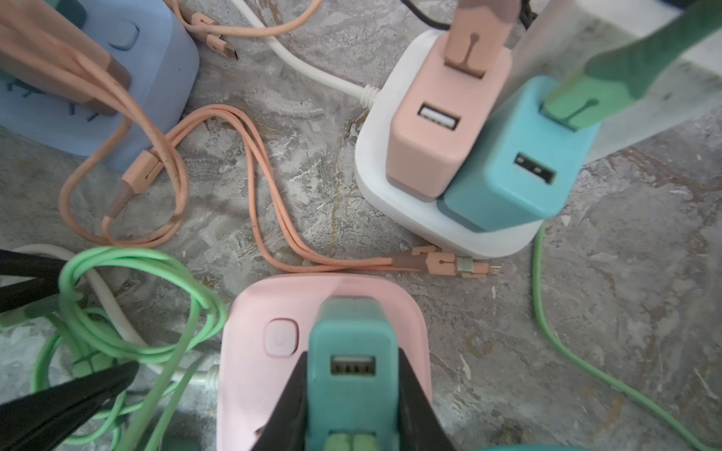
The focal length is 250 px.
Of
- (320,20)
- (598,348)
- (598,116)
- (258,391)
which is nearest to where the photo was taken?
(598,116)

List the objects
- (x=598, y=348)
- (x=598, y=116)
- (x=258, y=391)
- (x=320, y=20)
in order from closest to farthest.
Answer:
(x=598, y=116) → (x=258, y=391) → (x=598, y=348) → (x=320, y=20)

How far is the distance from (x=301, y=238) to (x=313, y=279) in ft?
0.126

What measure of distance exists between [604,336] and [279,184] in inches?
7.93

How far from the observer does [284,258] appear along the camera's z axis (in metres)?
0.151

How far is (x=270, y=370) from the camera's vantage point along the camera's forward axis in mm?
115

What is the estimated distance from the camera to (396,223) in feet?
0.493

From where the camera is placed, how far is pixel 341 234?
5.96 inches

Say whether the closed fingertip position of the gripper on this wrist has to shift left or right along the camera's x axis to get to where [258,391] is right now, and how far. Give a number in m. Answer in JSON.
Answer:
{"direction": "left", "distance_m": 0.038}

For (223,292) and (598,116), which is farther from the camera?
(223,292)

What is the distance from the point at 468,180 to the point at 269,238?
0.113 metres

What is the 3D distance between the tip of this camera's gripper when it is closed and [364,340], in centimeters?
3.3

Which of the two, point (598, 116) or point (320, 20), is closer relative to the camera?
point (598, 116)

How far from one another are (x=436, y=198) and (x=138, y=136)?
0.529 feet

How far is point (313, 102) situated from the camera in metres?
0.163

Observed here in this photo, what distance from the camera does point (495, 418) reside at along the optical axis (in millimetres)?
136

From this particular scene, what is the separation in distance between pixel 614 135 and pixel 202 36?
0.221 m

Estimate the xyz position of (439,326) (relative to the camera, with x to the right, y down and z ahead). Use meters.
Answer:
(0.054, 0.056, 0.143)

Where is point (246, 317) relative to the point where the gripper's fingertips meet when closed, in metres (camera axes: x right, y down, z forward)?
(-0.045, -0.008, 0.025)

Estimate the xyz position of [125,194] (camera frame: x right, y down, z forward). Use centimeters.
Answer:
(-12.6, -1.4, 14.6)

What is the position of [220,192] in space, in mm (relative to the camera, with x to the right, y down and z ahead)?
(-77, -16, 158)

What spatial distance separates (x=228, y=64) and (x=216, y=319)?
0.151 m

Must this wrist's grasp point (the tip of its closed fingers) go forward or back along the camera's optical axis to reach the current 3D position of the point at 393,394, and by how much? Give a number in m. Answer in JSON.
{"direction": "back", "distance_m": 0.027}

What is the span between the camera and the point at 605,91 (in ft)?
0.210

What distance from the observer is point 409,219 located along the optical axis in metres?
0.123

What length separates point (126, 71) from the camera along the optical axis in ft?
0.440

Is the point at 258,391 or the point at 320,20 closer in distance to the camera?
the point at 258,391
